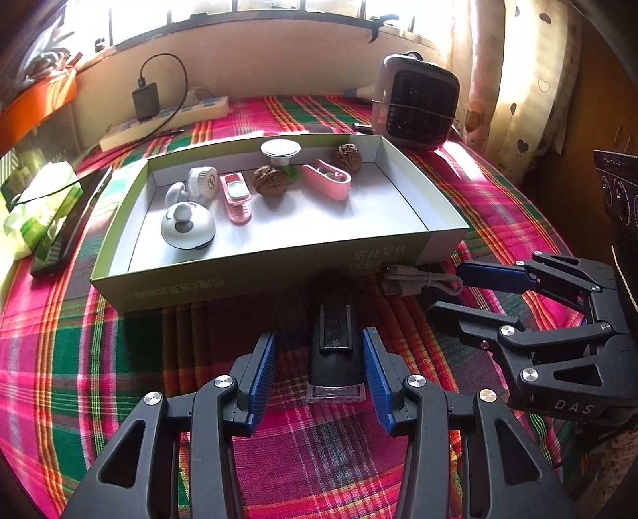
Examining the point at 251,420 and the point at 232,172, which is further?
the point at 232,172

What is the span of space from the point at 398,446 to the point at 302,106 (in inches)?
19.54

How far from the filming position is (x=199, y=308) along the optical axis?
13.2 cm

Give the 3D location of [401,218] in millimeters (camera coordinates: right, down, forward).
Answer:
(69, -44, 195)

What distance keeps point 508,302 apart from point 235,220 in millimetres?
226

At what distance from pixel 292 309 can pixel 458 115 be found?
529mm

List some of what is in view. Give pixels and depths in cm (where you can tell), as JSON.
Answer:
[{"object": "phone", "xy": [72, 228]}, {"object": "capped green bottle", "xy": [281, 154], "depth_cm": 18.3}, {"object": "power strip", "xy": [193, 114], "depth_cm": 30.5}, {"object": "green cardboard box", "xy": [259, 288], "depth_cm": 13.5}, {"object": "white dome", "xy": [188, 228], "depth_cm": 14.3}, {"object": "cable", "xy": [419, 280]}]

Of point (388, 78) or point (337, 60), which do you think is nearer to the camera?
point (388, 78)

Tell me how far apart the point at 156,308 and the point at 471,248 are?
24.7cm

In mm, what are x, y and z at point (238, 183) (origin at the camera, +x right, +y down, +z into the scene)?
(-60, -66, 169)

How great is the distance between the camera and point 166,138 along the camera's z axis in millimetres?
282

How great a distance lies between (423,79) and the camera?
21.4 cm

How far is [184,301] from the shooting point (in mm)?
126

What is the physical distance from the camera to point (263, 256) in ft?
0.38

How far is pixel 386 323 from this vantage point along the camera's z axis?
5.47 inches

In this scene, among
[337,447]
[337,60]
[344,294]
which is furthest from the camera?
[337,60]

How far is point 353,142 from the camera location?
0.736 ft

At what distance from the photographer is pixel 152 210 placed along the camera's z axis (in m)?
0.18
